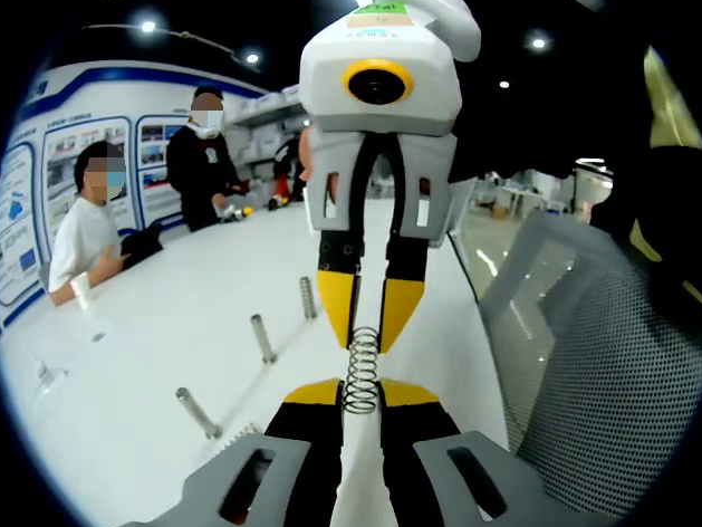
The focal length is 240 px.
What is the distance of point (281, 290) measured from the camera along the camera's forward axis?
15.33 inches

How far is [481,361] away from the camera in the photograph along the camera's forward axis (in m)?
0.208

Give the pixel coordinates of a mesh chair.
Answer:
[595, 364]

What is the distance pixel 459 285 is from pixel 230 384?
363 mm

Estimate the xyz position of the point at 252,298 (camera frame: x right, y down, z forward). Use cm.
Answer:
(-16.4, 5.8, 36.7)

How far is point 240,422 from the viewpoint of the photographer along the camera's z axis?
0.509 feet

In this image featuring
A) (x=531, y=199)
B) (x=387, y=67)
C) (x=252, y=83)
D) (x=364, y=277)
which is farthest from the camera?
(x=531, y=199)

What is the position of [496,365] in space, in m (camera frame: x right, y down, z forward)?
(0.158, 0.111, 0.206)

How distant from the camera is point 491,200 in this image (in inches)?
151.15

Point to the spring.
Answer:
(361, 369)

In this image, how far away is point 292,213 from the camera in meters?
1.173

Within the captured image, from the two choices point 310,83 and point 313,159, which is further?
point 313,159

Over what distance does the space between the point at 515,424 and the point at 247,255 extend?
0.639 metres

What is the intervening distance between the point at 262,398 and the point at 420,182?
0.217 meters

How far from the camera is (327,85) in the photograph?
3.07 inches

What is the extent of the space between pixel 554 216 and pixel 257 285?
1.567 ft

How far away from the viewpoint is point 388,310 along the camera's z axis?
0.399 ft

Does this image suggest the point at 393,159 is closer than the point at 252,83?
Yes

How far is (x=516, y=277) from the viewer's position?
10.03 inches
